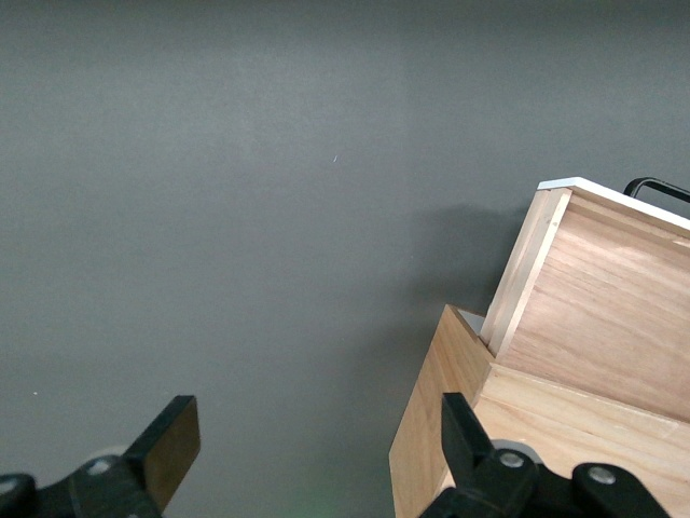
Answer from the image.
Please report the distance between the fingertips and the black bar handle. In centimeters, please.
44cm, roughly.
